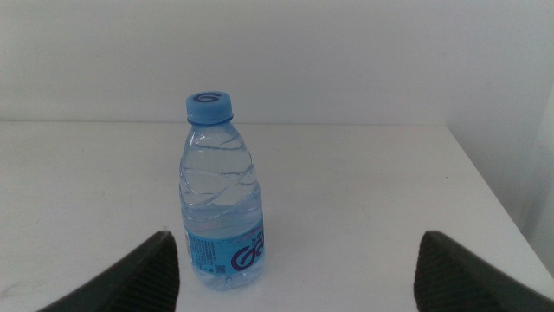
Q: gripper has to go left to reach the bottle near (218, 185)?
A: yep
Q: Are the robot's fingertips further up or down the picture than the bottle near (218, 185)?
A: down
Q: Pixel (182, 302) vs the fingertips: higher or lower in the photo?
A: lower
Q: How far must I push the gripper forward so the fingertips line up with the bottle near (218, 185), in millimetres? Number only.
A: 158
